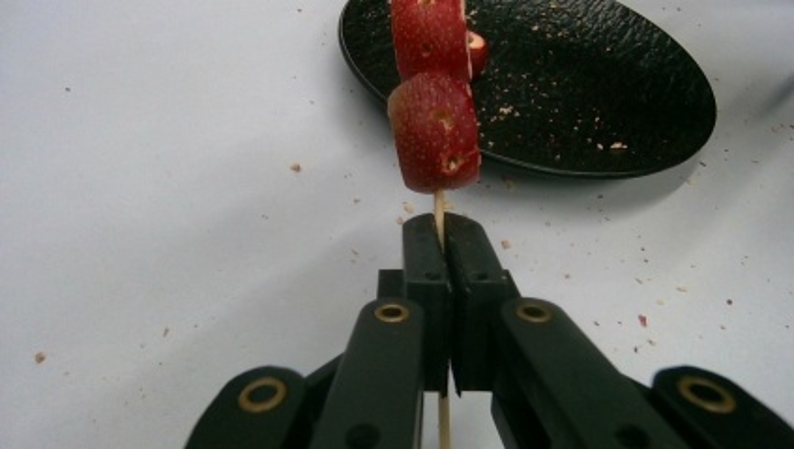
| depth at the fruit seen at (431, 103) | 0.083 meters. |
| the fruit seen at (431, 103) physical width | 0.018 meters. |
